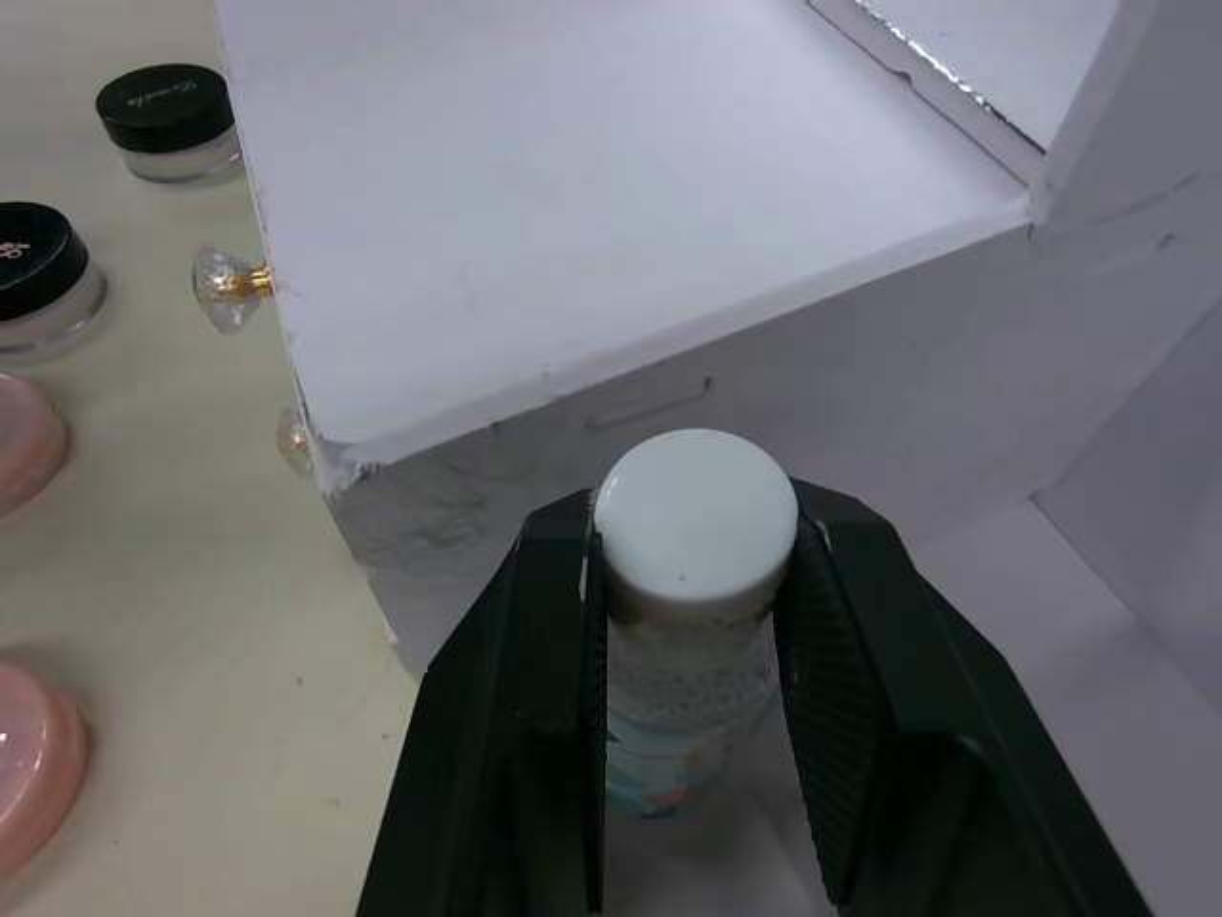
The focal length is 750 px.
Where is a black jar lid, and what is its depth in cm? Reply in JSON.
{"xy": [44, 256], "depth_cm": 25.4}
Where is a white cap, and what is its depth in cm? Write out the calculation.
Pixel: (697, 507)
Endpoints: (594, 517), (794, 523)
Span in the image = √((794 − 594)² + (523 − 517)²) = 200 px
Physical span ≈ 2.2 cm
Distance = focal length × physical span / span in the image = 750 × 2.2 / 200 = 8.3 cm
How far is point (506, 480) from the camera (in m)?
0.107
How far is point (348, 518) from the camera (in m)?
0.100
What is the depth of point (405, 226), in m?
0.125
